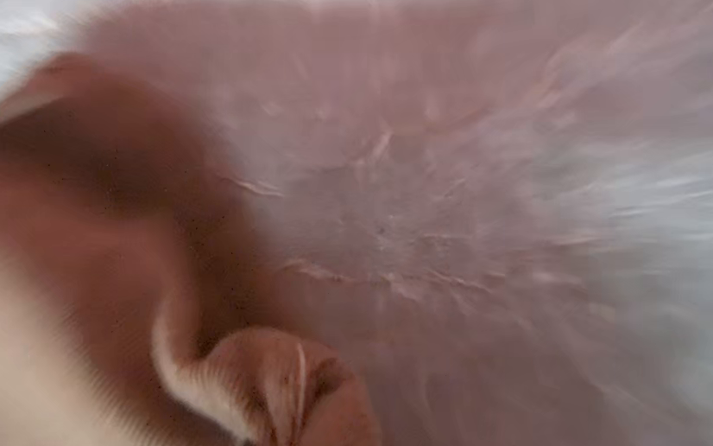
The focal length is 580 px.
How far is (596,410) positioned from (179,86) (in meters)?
0.18

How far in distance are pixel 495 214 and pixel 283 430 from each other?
0.13 meters

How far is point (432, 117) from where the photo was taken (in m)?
0.21

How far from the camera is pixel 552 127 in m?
0.20

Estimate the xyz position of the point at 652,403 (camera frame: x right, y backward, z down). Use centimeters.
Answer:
(8.3, -19.0, 4.7)

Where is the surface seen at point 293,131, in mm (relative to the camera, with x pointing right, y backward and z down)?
(-25, -220, -33)

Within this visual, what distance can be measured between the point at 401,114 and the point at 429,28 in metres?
0.03

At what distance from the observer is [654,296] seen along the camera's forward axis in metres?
0.19

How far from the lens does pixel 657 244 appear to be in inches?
7.55

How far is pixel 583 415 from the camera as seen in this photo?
194mm

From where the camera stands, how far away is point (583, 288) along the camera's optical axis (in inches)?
7.70

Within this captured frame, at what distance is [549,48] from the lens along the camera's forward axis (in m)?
0.20

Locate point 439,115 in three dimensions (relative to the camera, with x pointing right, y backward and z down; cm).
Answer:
(2.8, -20.8, -3.6)

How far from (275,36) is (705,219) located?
0.504 ft

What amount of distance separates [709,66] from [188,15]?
0.614ft

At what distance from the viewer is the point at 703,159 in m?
0.19

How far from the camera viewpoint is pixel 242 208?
0.22 metres

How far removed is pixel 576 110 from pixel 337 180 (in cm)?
8.2
